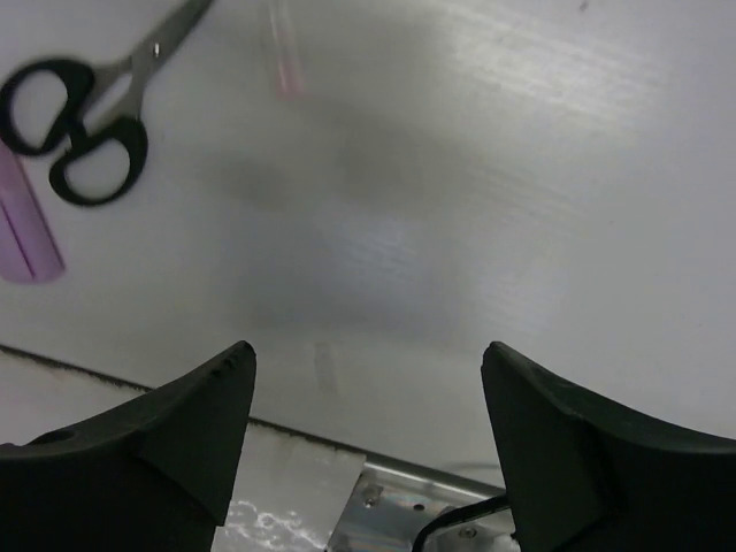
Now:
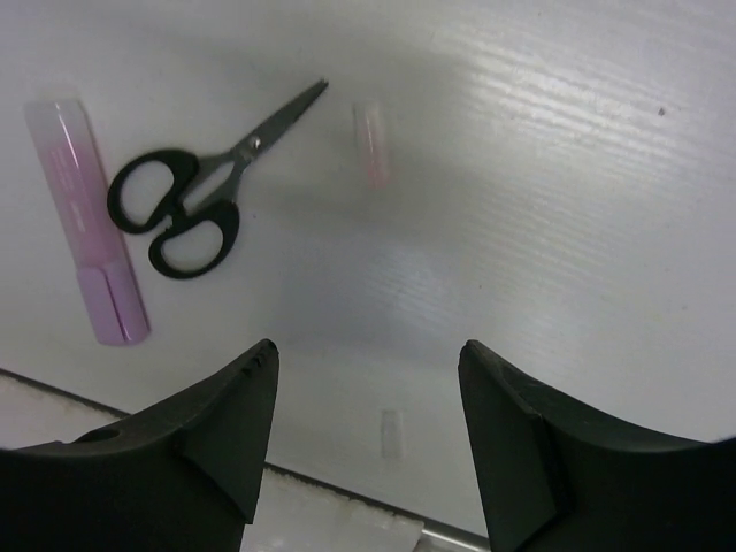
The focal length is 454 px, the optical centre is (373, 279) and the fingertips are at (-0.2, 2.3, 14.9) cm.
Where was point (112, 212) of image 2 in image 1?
[3, 132]
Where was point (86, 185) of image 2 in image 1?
out of view
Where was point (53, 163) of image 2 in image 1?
out of view
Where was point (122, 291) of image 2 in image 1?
[25, 223]
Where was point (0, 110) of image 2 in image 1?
out of view
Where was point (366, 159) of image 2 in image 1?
[274, 60]
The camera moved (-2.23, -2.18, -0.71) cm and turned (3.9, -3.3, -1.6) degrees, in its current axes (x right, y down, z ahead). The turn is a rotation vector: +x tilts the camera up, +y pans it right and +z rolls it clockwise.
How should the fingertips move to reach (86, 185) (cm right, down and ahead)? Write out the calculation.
Match in image 1: out of view, so can't triangulate
Depth by eye ≈ 19.9 cm
Right of the camera ≈ -12.8 cm
Down from the camera ≈ -4.2 cm
Offset = (right, down, depth) − fingertips = (-12.8, -4.2, 19.9) − (-0.2, 2.3, 14.9) = (-12.6, -6.5, 5.0) cm
Would the fingertips close on that exact spot? no
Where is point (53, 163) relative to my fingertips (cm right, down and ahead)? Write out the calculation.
Match in image 1: out of view, so can't triangulate
Depth by eye ≈ 19.4 cm
Right of the camera ≈ -13.9 cm
Down from the camera ≈ -5.0 cm
Offset = (right, down, depth) − fingertips = (-13.9, -5.0, 19.4) − (-0.2, 2.3, 14.9) = (-13.7, -7.3, 4.5) cm
Would the fingertips close on that exact spot? no
